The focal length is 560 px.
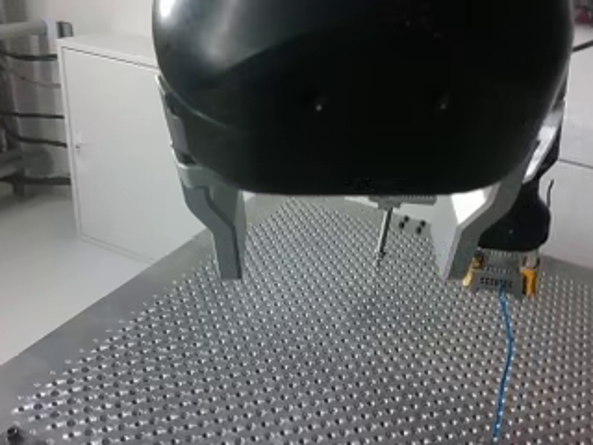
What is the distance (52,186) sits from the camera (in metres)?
2.484

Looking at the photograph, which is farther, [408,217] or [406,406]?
[408,217]

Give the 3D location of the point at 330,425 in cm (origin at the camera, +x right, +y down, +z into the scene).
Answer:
(3.3, 19.6, 53.8)

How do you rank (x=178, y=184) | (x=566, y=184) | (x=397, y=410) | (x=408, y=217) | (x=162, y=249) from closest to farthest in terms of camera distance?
(x=397, y=410) → (x=408, y=217) → (x=566, y=184) → (x=178, y=184) → (x=162, y=249)

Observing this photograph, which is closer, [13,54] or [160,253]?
[160,253]

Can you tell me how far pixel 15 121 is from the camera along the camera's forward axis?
227.8 cm

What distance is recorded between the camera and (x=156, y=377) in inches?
22.47

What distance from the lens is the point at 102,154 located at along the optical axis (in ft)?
6.123

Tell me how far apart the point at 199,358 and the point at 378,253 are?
0.355m

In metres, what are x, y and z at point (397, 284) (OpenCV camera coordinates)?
(0.141, 0.087, 0.781)

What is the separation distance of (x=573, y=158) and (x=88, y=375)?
1.109 m

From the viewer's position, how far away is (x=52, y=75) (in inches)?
84.21

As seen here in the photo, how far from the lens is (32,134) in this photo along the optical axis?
7.511 feet

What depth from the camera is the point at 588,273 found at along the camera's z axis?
0.869 meters

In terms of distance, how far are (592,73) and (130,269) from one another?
1.531m

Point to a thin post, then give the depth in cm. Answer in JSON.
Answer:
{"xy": [382, 238], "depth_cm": 84.3}

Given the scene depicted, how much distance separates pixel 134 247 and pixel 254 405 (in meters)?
1.527

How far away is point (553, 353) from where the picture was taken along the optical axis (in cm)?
67.8
